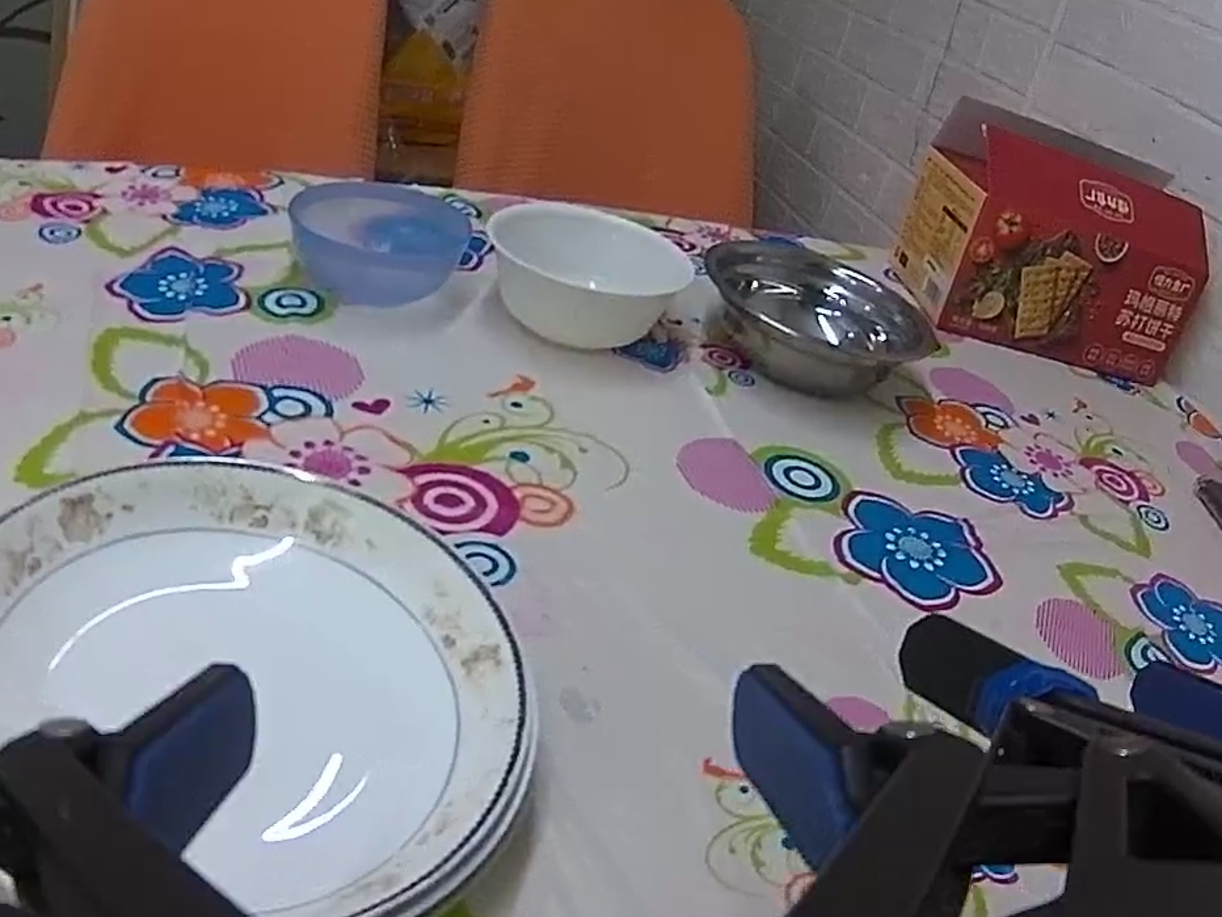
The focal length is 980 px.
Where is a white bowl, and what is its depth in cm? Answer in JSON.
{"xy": [614, 295], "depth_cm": 48.8}
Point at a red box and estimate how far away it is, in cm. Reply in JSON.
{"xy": [1043, 243], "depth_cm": 63.9}
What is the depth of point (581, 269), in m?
0.579
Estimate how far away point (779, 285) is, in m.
0.593
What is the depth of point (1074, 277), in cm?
65.2
